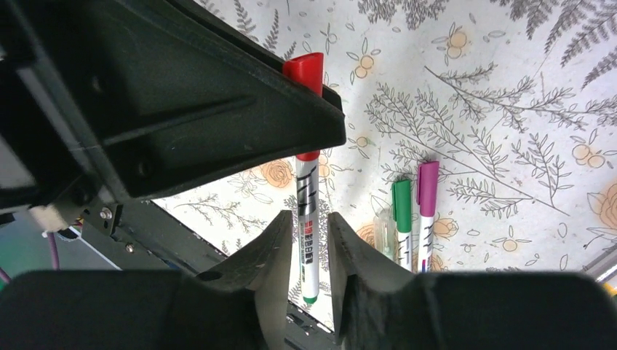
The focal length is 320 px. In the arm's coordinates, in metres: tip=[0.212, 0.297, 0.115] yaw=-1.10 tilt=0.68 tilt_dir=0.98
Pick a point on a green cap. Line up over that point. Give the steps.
Green cap: at (401, 200)
Spot straight below the gripper: (309, 217)
Offset right in the image ≈ 0.032 m
Offset up in the image ≈ -0.024 m (as if seen from straight overhead; perspective puts the point's pixel above the landing spot)
Image right, in the arm's axes = (cos(yaw), sin(yaw)) = (cos(-1.10), sin(-1.10)) = (0.454, -0.891)
Image up, in the arm's axes = (-sin(yaw), cos(yaw)) = (0.891, 0.454)
Move = offset right × image right + offset up × image up = 0.032 × (0.454, -0.891) + (-0.024) × (0.891, 0.454) = (-0.007, -0.039) m
Goal = tip + move = (0.212, 0.297) + (-0.007, -0.039) = (0.205, 0.258) m
Length of the move = √((-0.007)² + (-0.039)²) = 0.040 m
Already lined up (within 0.02 m)? 0.040 ≥ 0.02, so no
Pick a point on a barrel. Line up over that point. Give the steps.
Barrel: at (306, 189)
Spot straight below the gripper: (309, 217)
Offset right in the image ≈ 0.001 m
Offset up in the image ≈ 0.016 m
Image right, in the arm's axes = (cos(yaw), sin(yaw)) = (cos(-1.10), sin(-1.10)) = (0.454, -0.891)
Image up, in the arm's axes = (-sin(yaw), cos(yaw)) = (0.891, 0.454)
Move = offset right × image right + offset up × image up = 0.001 × (0.454, -0.891) + 0.016 × (0.891, 0.454) = (0.015, 0.006) m
Goal = tip + move = (0.212, 0.297) + (0.015, 0.006) = (0.227, 0.303) m
Length of the move = √(0.015² + 0.006²) = 0.016 m
Already lined up (within 0.02 m)? 0.016 < 0.02, so yes
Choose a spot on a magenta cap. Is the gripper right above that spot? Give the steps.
Magenta cap: at (427, 179)
Spot straight below the gripper: (309, 217)
Offset right in the image ≈ 0.050 m
Offset up in the image ≈ -0.005 m (as if seen from straight overhead; perspective puts the point's pixel above the landing spot)
Image right, in the arm's axes = (cos(yaw), sin(yaw)) = (cos(-1.10), sin(-1.10)) = (0.454, -0.891)
Image up, in the arm's axes = (-sin(yaw), cos(yaw)) = (0.891, 0.454)
Move = offset right × image right + offset up × image up = 0.050 × (0.454, -0.891) + (-0.005) × (0.891, 0.454) = (0.018, -0.047) m
Goal = tip + move = (0.212, 0.297) + (0.018, -0.047) = (0.230, 0.250) m
Length of the move = √(0.018² + (-0.047)²) = 0.050 m
Lined up (within 0.02 m)? 0.050 ≥ 0.02, so no
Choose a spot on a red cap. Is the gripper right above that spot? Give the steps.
Red cap: at (305, 69)
Spot straight below the gripper: (309, 217)
Offset right in the image ≈ 0.008 m
Offset up in the image ≈ 0.066 m
Image right, in the arm's axes = (cos(yaw), sin(yaw)) = (cos(-1.10), sin(-1.10)) = (0.454, -0.891)
Image up, in the arm's axes = (-sin(yaw), cos(yaw)) = (0.891, 0.454)
Move = offset right × image right + offset up × image up = 0.008 × (0.454, -0.891) + 0.066 × (0.891, 0.454) = (0.062, 0.023) m
Goal = tip + move = (0.212, 0.297) + (0.062, 0.023) = (0.274, 0.320) m
Length of the move = √(0.062² + 0.023²) = 0.066 m
Lined up (within 0.02 m)? 0.066 ≥ 0.02, so no
